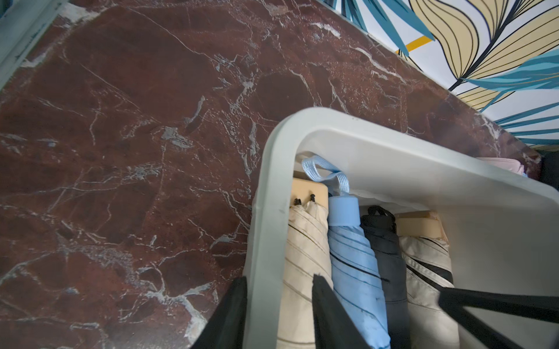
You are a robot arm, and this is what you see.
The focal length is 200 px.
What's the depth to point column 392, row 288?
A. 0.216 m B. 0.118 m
A. 0.216 m
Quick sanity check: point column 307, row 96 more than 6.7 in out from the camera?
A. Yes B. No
A. Yes
